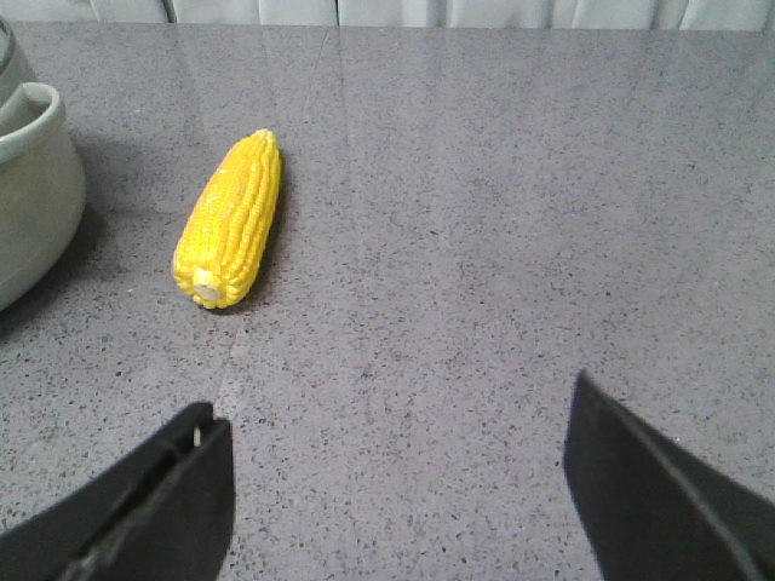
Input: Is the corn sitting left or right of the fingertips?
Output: left
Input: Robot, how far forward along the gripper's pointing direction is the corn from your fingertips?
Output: 25.1 centimeters
